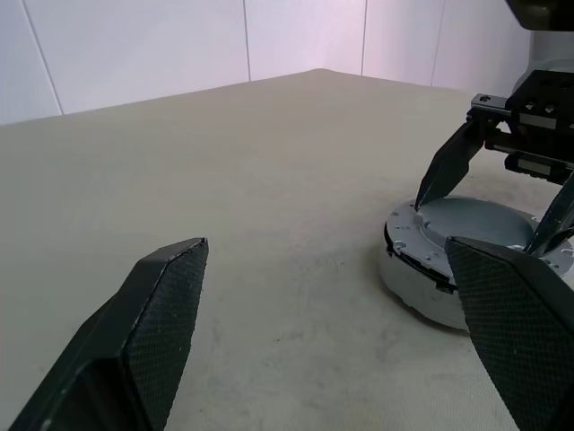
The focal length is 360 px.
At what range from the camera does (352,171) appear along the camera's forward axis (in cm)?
35.7

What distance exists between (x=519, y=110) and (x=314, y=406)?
7.34 inches

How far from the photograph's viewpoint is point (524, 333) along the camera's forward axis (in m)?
0.070

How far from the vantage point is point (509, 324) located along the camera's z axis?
0.241 feet

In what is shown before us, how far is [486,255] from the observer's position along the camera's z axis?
0.273 ft

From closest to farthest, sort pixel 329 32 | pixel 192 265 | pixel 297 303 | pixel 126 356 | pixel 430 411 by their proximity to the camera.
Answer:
pixel 126 356
pixel 192 265
pixel 430 411
pixel 297 303
pixel 329 32

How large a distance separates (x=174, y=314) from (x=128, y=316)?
0.016 meters

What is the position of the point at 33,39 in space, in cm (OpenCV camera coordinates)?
(-35.6, -25.3, 48.5)

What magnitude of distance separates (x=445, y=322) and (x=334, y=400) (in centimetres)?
6.9

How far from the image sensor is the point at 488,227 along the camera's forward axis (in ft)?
0.617

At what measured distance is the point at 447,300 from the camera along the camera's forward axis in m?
0.170

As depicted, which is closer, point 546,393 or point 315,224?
point 546,393

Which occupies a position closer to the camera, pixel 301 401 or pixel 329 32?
pixel 301 401

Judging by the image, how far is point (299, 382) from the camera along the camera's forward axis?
0.544ft

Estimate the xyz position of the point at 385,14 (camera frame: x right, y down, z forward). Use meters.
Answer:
(0.247, -0.519, 0.882)

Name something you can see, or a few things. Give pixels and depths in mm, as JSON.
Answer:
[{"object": "motor housing", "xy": [413, 286], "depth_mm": 183}]

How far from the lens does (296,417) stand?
15.1cm

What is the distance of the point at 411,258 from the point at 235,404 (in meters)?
0.109
